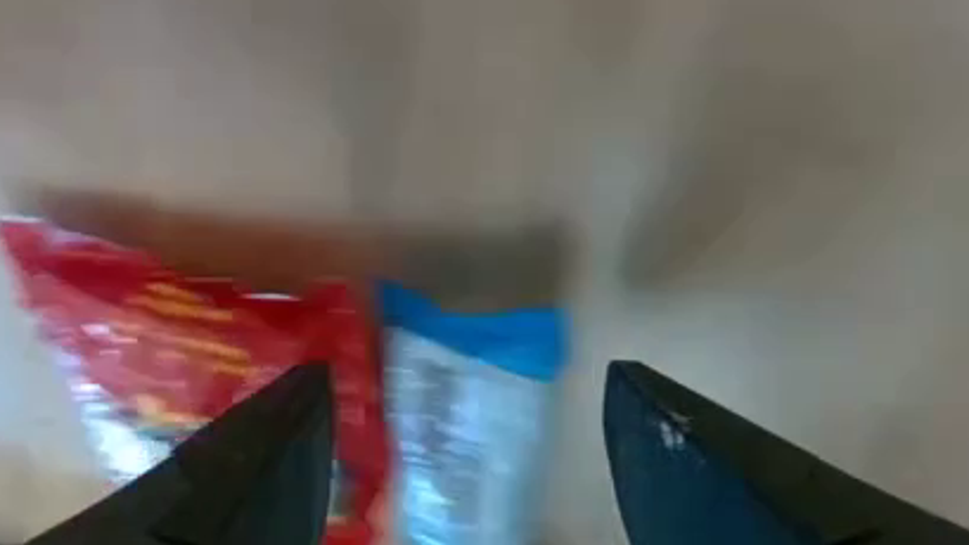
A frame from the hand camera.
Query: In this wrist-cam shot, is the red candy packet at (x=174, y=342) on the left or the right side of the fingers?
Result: Pretty sure it's left.
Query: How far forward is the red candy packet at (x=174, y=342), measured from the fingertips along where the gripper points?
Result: 28 mm ahead.
